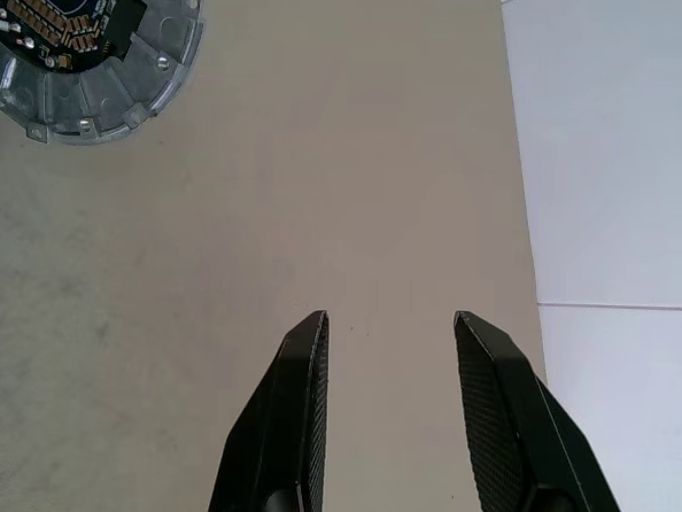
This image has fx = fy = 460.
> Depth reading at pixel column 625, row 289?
Approximately 19.3 in.
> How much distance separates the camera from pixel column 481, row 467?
Around 3.1 in.
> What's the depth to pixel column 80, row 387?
Depth: 6.7 in.
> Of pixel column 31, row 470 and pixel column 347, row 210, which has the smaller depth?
Pixel column 31, row 470 is in front.
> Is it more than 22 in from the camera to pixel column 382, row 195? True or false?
False
